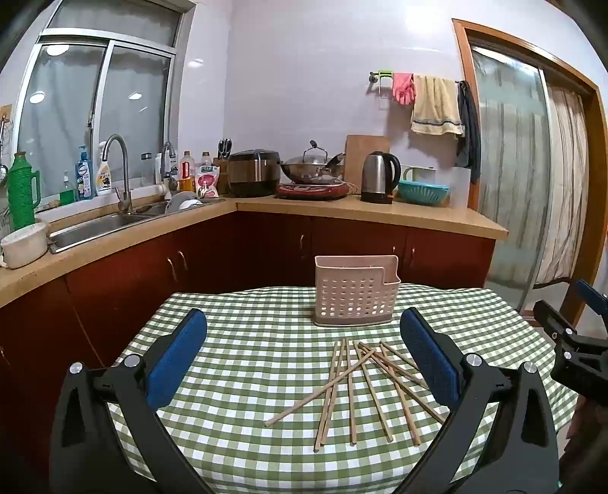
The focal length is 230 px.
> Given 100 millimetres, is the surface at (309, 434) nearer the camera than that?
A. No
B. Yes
A.
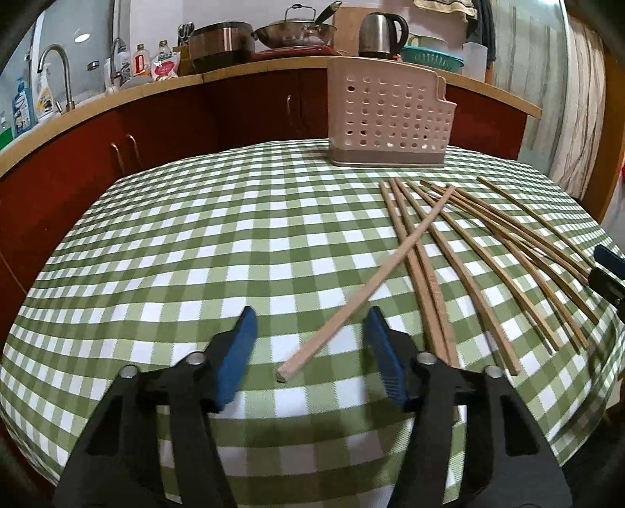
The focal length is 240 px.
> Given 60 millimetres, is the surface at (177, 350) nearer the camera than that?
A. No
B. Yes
A.
